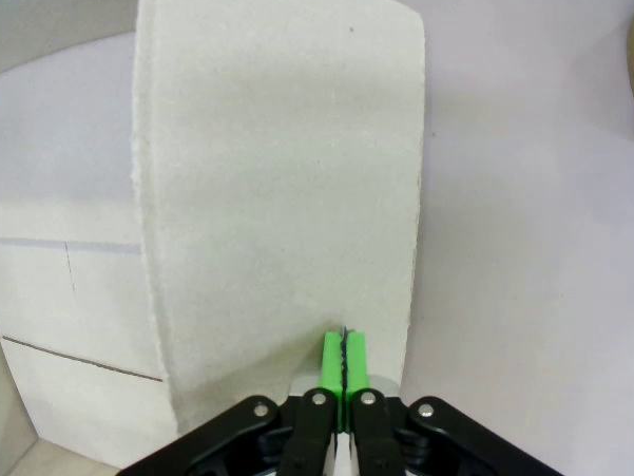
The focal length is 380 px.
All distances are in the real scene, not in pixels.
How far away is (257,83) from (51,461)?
1.310ft

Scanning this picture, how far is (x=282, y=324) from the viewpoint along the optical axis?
0.441 feet

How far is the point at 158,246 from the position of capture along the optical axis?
105mm

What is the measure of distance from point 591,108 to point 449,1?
0.095 metres

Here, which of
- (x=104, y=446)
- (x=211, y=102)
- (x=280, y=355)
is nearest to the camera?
(x=211, y=102)

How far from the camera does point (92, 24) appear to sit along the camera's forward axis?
17.9 cm

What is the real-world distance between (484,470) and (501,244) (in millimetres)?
138

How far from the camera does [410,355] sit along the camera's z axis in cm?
20.9

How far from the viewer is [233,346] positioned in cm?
12.5

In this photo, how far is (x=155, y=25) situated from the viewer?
89mm

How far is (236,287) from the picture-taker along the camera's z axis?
0.399 feet

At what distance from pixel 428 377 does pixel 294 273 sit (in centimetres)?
12.8

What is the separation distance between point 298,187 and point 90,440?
0.314m

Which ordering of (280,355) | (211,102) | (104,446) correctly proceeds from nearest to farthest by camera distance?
(211,102)
(280,355)
(104,446)

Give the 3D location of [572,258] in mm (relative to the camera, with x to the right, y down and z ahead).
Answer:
(144, 10, 183)

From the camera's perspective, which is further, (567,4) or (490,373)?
(490,373)

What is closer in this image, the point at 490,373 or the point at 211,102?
the point at 211,102

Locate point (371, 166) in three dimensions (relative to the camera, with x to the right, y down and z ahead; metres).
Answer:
(0.021, -0.028, 0.145)

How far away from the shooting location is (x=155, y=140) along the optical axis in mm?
99

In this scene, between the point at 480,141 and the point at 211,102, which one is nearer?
the point at 211,102

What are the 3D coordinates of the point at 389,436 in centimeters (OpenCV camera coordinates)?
(1.8, 4.8, 8.3)

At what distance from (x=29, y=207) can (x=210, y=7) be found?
0.707 feet

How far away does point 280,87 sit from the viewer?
0.382 ft
